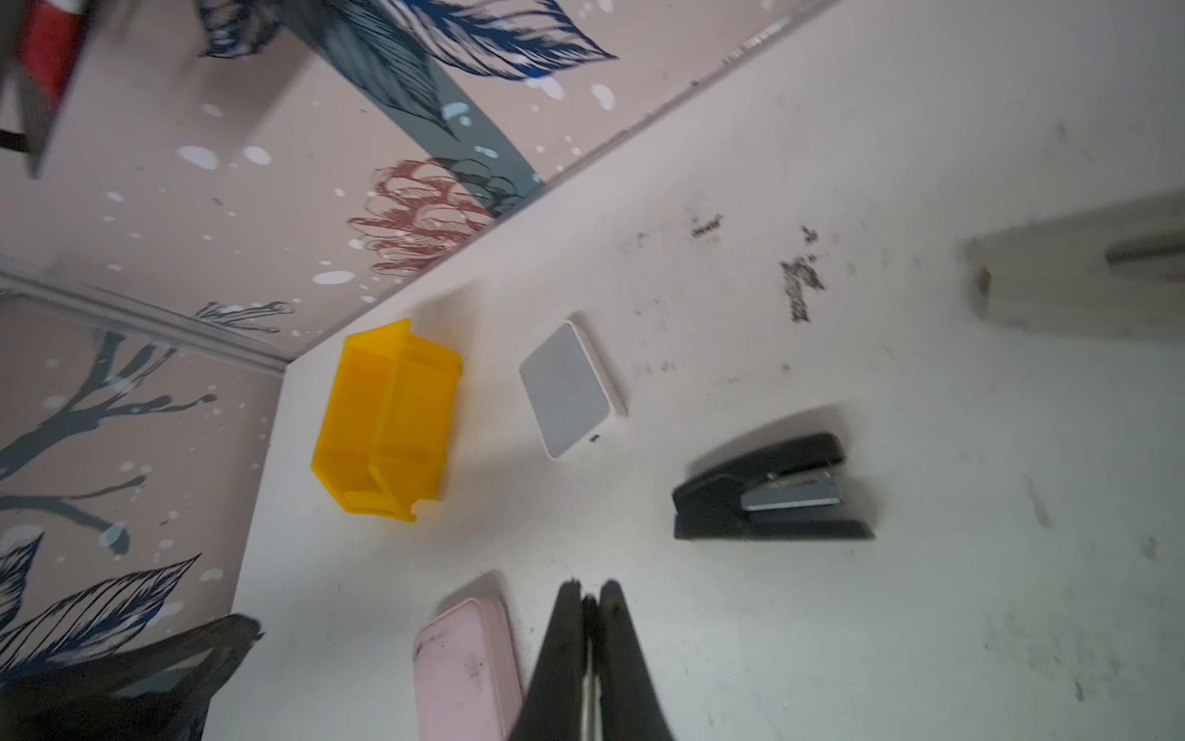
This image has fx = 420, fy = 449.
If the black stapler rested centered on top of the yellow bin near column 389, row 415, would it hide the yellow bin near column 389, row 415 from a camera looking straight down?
no
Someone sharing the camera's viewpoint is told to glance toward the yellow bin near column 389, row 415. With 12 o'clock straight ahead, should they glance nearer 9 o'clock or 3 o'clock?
9 o'clock
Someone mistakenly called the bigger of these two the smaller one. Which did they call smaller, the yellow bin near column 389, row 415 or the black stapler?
the yellow bin
